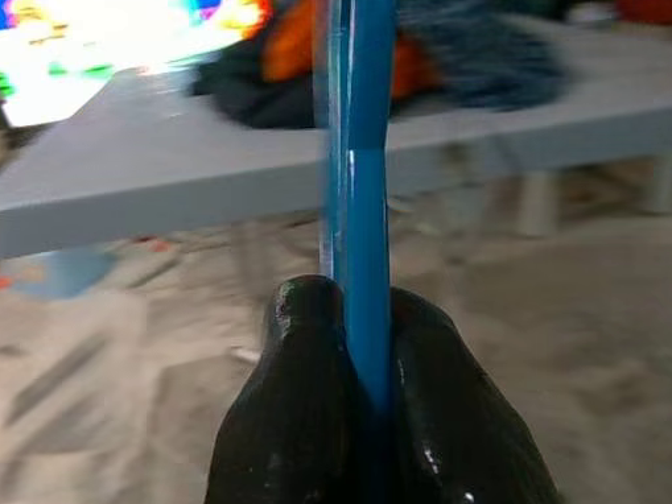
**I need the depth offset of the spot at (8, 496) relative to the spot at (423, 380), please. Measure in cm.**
93.1

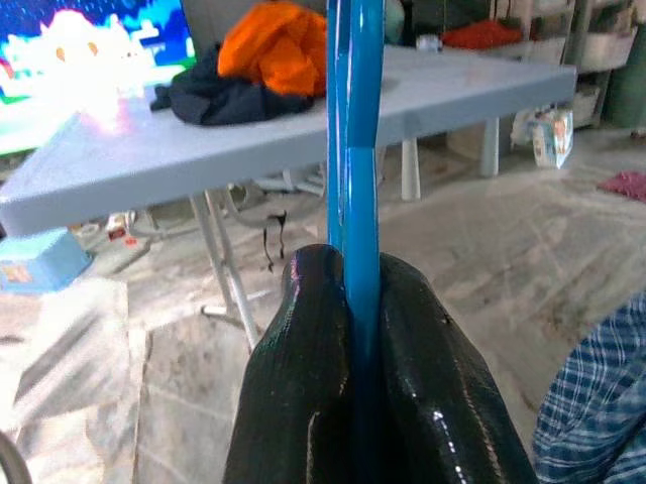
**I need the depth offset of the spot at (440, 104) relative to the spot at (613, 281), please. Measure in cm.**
-69.6

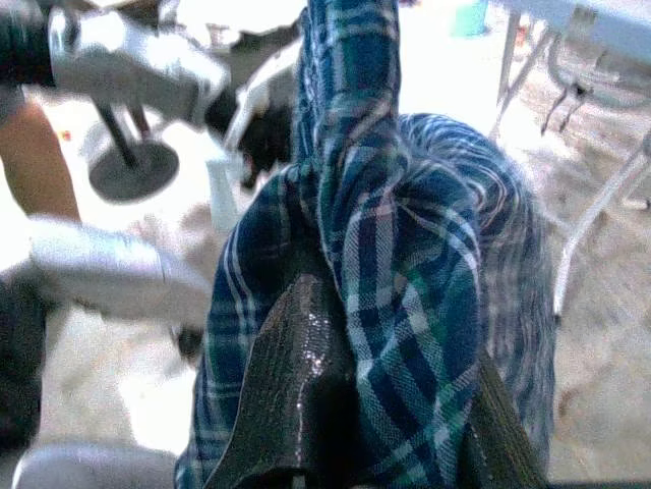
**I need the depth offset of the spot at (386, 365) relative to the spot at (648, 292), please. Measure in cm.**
-99.6

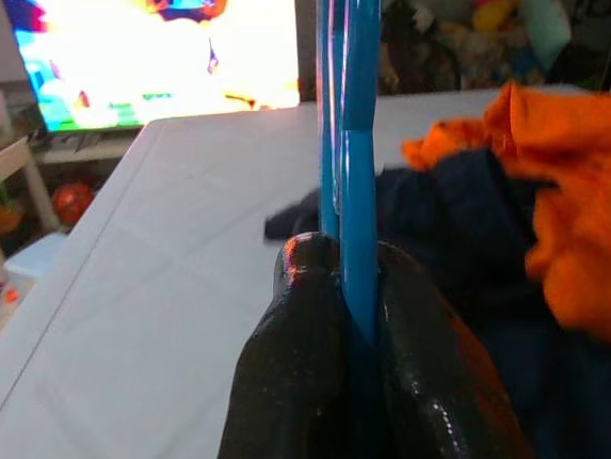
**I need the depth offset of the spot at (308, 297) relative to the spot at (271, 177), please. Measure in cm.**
-39.9

